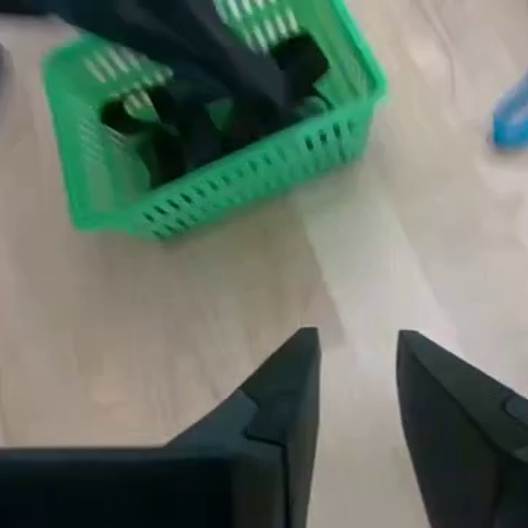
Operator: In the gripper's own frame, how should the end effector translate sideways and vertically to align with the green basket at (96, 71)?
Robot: Left 13.2 centimetres and up 6.5 centimetres
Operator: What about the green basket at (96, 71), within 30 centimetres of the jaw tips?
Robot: Yes
